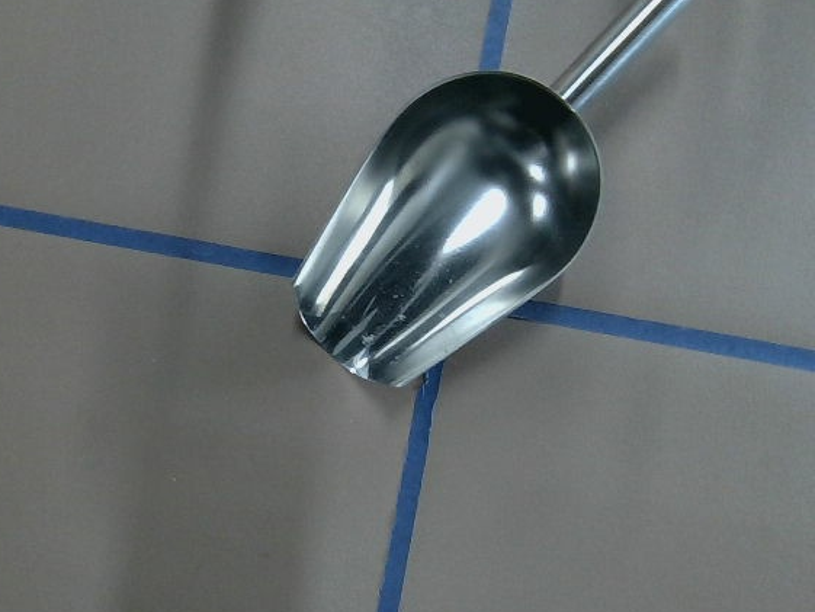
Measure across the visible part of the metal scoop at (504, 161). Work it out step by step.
Actual size ≈ 9.0 cm
Endpoints: (414, 102), (592, 220)
Apparent size = √((592 − 414)² + (220 − 102)²) = 214 px
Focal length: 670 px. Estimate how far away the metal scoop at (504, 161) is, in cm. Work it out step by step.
Distance = focal length × actual size / apparent size = 670 × 9.0 / 214 = 28.2 cm
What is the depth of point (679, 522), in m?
0.317
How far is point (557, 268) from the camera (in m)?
0.286
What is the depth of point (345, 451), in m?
0.323
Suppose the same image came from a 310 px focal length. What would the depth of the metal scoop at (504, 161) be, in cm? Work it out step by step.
Distance = focal length × actual size / apparent size = 310 × 9.0 / 214 = 13.0 cm
